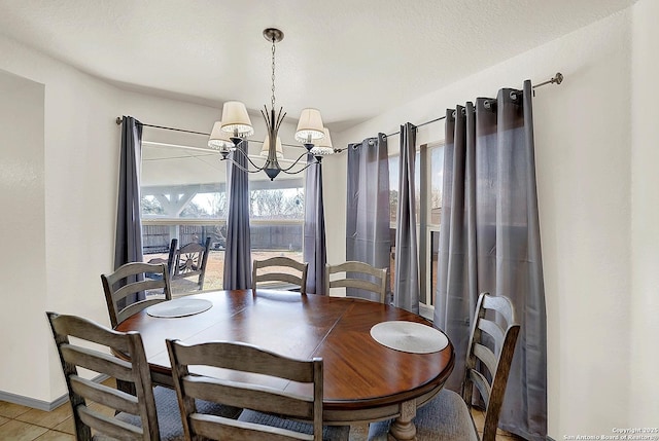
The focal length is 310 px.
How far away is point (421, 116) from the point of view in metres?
2.80

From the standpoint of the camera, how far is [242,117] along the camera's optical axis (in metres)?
1.74

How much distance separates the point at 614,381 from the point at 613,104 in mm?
1460

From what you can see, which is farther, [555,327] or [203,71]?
[203,71]

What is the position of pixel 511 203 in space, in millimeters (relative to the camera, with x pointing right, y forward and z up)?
(1159, 2006, 112)

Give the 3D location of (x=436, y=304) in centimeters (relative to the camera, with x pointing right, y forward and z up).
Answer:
(84, 248, -67)

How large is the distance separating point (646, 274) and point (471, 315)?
97 centimetres

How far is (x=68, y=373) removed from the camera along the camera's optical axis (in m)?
1.25

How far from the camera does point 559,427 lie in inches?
73.2

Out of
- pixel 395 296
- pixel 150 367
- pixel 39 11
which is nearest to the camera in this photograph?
pixel 150 367

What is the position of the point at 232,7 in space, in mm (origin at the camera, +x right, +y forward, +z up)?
(-500, 1617, 1095)

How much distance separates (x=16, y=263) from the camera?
2240 mm

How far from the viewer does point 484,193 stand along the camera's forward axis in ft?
7.10

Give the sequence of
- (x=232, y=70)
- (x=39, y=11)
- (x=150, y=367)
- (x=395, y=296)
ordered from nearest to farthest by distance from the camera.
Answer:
(x=150, y=367) → (x=39, y=11) → (x=232, y=70) → (x=395, y=296)

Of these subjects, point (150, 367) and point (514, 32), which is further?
point (514, 32)

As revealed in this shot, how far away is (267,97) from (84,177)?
5.22 feet

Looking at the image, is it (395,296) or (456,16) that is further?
(395,296)

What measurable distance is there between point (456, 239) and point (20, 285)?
10.3ft

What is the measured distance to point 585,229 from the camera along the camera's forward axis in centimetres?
177

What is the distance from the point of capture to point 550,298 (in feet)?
6.27

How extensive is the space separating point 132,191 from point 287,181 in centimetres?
167

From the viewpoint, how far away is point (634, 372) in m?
1.57

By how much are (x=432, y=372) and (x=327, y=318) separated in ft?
2.34
